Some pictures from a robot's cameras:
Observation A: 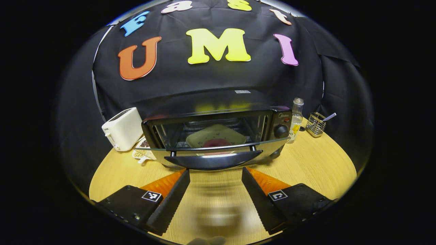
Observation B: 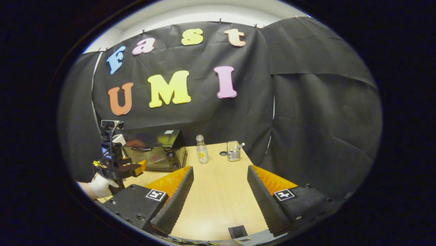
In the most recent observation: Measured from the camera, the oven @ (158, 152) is 47 cm away.
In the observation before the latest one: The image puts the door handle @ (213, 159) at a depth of 13 cm.
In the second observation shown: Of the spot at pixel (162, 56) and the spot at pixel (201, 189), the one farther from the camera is the spot at pixel (162, 56).
